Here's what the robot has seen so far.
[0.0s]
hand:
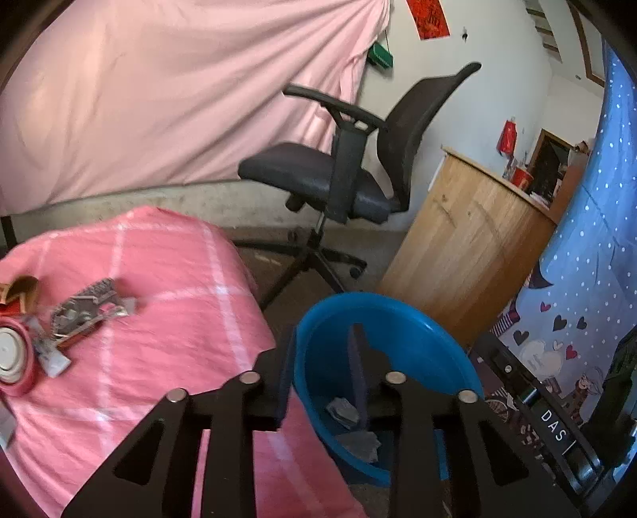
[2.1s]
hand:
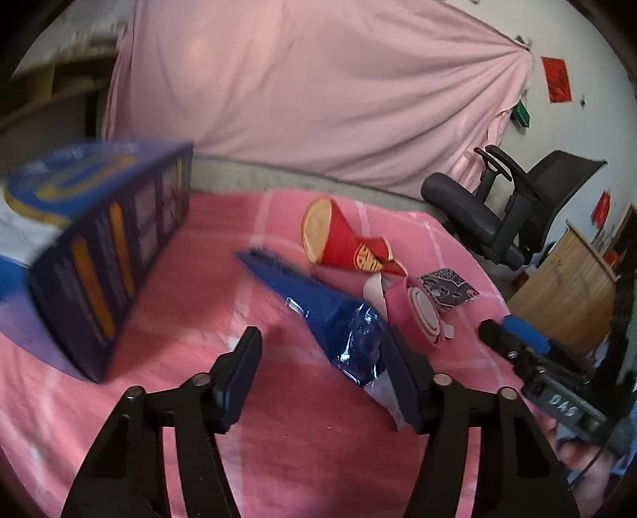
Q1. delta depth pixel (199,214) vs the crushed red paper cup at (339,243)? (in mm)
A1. Roughly 36 mm.

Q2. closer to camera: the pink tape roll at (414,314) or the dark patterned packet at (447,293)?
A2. It's the pink tape roll.

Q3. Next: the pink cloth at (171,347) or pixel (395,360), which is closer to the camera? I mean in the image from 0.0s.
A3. The pink cloth at (171,347) is closest.

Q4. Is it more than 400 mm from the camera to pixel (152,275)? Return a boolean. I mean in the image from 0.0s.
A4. false

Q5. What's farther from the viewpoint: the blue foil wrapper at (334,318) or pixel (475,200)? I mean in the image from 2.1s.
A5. Pixel (475,200) sits farther back.

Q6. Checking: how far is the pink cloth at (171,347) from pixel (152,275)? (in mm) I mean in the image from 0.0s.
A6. ~78 mm

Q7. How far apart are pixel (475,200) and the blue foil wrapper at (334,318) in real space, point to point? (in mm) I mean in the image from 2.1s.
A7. Roughly 871 mm.

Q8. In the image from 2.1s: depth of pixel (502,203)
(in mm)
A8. Estimated at 1165 mm.

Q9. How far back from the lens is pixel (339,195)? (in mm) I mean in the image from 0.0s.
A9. The depth is 511 mm.

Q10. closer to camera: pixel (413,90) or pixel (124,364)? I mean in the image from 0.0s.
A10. Pixel (124,364) is in front.

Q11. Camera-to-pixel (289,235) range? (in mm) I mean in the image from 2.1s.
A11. Somewhere near 203 mm.

